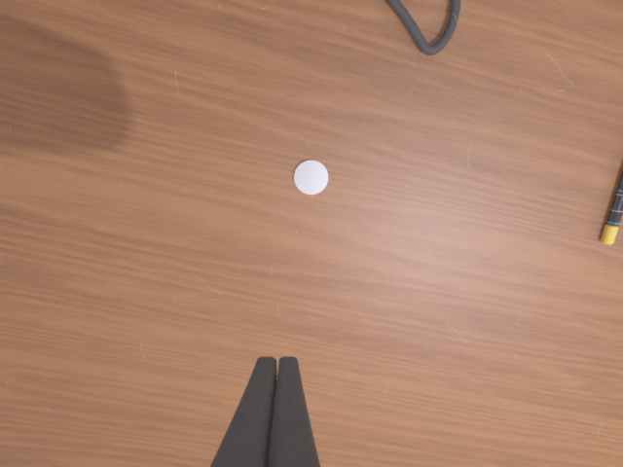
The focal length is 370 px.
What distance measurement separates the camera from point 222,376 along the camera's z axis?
31.1 centimetres

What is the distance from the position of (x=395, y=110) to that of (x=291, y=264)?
135 millimetres

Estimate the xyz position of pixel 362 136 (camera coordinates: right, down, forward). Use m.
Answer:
(0.036, -0.068, 0.260)

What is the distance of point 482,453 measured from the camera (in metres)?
0.347

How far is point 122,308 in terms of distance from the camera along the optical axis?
289 millimetres

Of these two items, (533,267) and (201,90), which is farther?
(533,267)

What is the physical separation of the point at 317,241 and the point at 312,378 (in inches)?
4.84

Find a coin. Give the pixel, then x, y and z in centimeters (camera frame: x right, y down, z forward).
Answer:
[311, 177], at (0.0, -4.0, 26.4)

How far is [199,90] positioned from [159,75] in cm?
2.7

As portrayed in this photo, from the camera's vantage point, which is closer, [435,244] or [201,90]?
[201,90]

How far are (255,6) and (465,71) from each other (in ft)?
0.476

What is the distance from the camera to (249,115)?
0.252 m

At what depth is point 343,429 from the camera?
33.2 centimetres

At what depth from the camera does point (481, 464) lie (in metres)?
0.350

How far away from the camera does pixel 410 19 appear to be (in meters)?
0.234

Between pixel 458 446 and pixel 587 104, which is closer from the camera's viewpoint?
pixel 587 104

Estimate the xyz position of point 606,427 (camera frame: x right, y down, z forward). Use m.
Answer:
(0.275, 0.181, 0.344)

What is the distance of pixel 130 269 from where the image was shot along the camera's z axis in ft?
0.919
